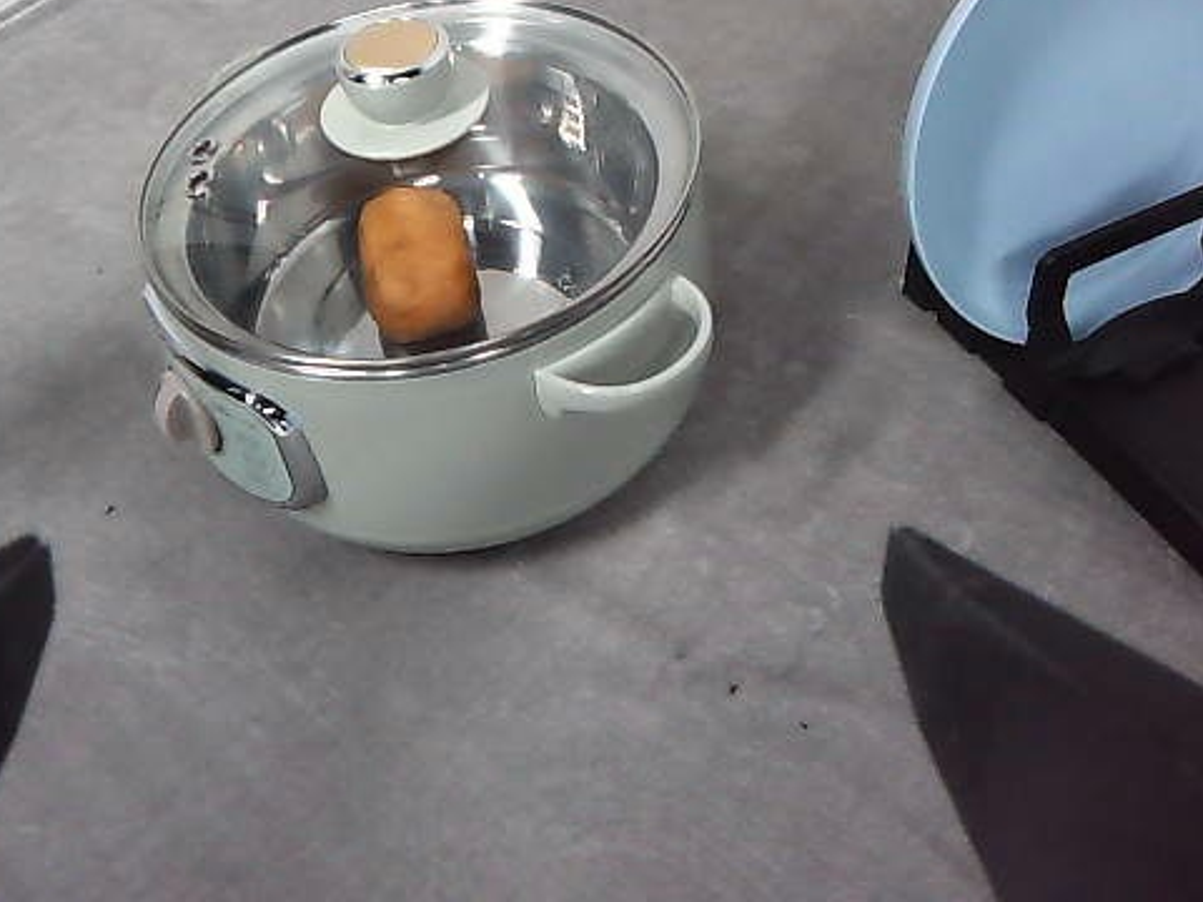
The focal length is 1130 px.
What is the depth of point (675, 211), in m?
0.433
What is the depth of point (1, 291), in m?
0.674
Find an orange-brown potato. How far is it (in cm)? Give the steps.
Pixel: (422, 286)
Opposite edges: (364, 273), (470, 252)
Size in pixels = √((470 − 364)² + (273 − 252)²) = 108 px
Actual size ≈ 4.8 cm
Depth = focal length × actual size / size in pixels = 1130 × 4.8 / 108 = 50.2 cm
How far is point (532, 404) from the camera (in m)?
0.415
